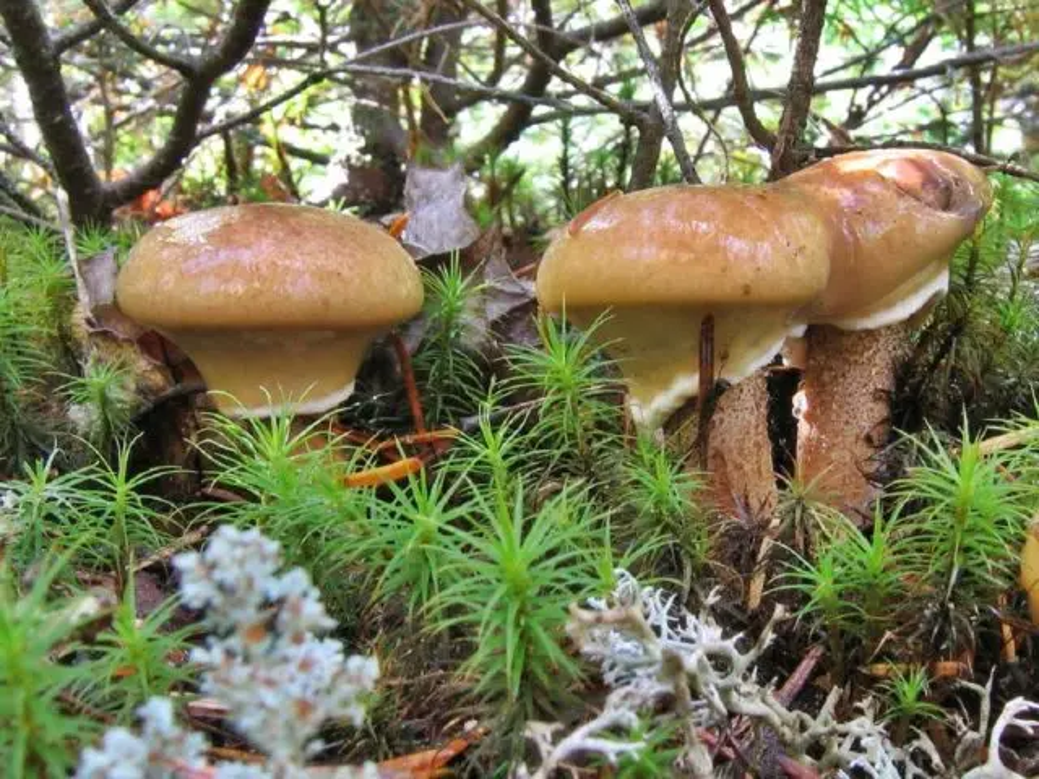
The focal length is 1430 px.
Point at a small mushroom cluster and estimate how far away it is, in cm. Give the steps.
Pixel: (771, 289)
Edges: (547, 309), (947, 266)
Size in pixels = sqrt((947 - 547)**2 + (309 - 266)**2) = 402 px
Physical size ~ 9.2 cm
Depth = focal length * physical size / size in pixels = 1430 * 9.2 / 402 = 32.7 cm
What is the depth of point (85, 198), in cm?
45.3
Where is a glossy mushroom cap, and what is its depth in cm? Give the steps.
Pixel: (271, 299)
Edges: (119, 286), (418, 309)
Size in pixels = sqrt((418 - 119)**2 + (309 - 286)**2) = 300 px
Physical size ~ 7.0 cm
Depth = focal length * physical size / size in pixels = 1430 * 7.0 / 300 = 33.4 cm
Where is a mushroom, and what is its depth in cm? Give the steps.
Pixel: (874, 299)
Edges: (825, 494), (909, 150)
Size in pixels = sqrt((909 - 825)**2 + (494 - 150)**2) = 354 px
Physical size ~ 8.3 cm
Depth = focal length * physical size / size in pixels = 1430 * 8.3 / 354 = 33.5 cm
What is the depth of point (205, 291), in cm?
32.3
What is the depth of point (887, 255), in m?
0.33
